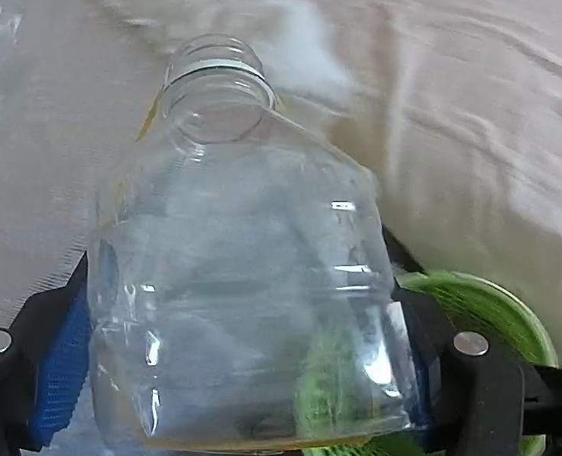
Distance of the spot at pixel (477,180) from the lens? 20.8 inches
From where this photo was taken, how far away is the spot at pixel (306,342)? 3.4 inches
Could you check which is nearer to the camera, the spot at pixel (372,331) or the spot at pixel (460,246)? the spot at pixel (372,331)
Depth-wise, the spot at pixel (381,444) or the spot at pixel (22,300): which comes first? the spot at pixel (22,300)
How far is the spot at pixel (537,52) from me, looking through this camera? 21.3 inches
